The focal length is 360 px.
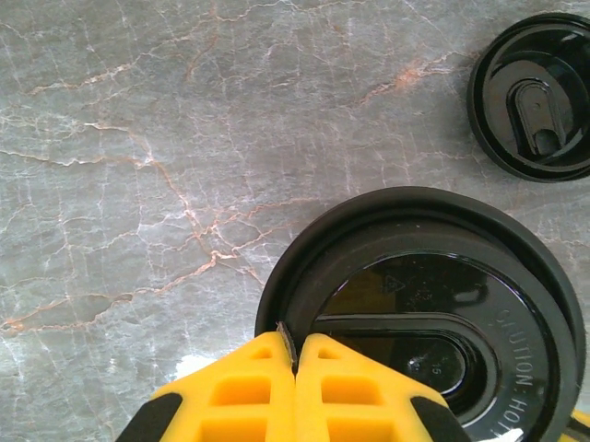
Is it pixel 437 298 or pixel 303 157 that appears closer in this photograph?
pixel 437 298

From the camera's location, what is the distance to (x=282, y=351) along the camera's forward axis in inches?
3.21

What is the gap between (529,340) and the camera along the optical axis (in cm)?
8.9

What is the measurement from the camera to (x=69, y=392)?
0.214 m

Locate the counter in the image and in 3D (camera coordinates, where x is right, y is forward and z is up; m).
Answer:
(138, 138), at (-0.086, 0.205, 0.047)

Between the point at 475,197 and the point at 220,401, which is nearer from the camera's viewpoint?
the point at 220,401

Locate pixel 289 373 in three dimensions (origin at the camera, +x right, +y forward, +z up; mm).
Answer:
(0, 71, -30)

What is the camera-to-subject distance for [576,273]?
22.2 cm

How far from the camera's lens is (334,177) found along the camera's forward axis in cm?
21.2

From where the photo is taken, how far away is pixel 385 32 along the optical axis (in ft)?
0.678

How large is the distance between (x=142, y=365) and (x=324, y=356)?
17.4 cm

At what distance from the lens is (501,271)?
3.39 inches

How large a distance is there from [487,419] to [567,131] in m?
0.187

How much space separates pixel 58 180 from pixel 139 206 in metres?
0.048

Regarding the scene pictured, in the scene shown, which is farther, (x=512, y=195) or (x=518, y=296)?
(x=512, y=195)

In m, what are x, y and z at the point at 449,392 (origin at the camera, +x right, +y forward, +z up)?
(0.045, 0.101, -0.048)

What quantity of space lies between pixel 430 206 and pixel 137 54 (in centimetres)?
18.6

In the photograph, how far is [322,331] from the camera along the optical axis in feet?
0.297
